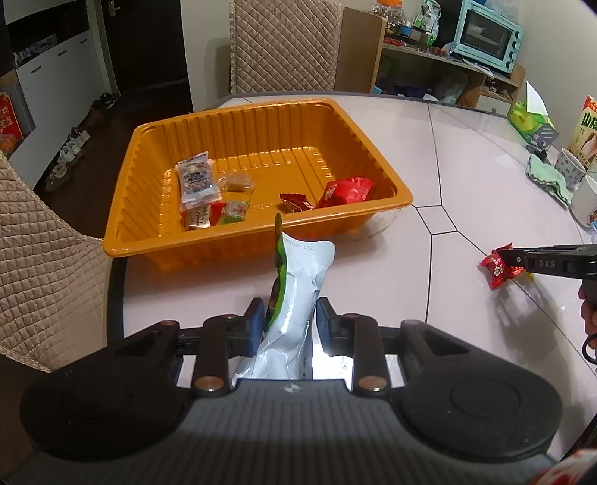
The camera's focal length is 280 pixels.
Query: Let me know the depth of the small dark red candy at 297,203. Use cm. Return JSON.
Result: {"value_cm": 30.0}
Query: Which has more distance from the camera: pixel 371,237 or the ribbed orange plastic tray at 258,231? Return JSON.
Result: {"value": "pixel 371,237"}
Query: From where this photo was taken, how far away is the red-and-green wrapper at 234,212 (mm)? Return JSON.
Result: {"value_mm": 282}
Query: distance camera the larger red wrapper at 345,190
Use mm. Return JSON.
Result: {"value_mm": 270}
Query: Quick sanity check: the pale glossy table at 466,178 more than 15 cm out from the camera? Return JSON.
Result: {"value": true}
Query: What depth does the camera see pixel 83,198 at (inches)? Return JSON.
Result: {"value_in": 54.3}
